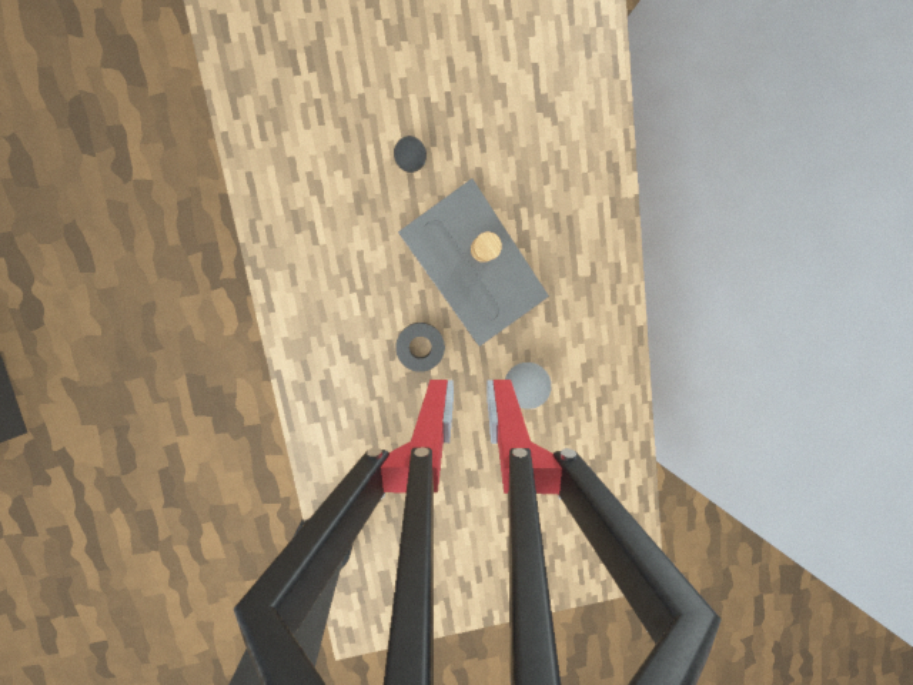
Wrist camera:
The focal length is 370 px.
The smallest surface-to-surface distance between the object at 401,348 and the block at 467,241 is 0.03 meters.
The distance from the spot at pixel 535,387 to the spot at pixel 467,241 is 0.22 meters.
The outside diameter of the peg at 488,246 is 0.03 meters.
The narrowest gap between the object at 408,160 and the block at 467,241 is 0.05 meters.
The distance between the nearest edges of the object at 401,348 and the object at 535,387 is 0.09 meters.
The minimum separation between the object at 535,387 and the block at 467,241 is 0.05 meters.
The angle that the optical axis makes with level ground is 80 degrees.
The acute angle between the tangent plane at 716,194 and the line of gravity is 0 degrees.
